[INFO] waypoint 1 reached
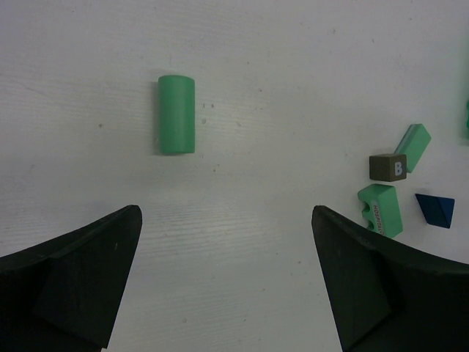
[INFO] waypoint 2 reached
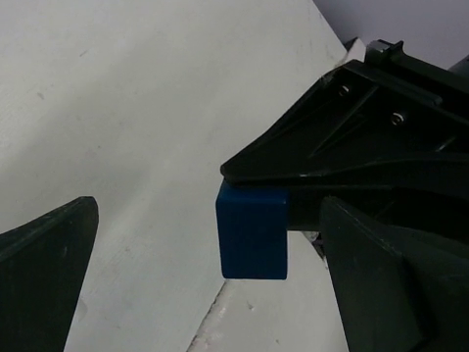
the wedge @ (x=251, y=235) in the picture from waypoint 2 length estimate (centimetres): 4
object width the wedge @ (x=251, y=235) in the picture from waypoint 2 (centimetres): 3
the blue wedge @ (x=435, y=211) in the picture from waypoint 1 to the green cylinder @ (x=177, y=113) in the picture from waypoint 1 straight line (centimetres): 36
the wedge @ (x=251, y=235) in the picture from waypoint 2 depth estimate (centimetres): 16
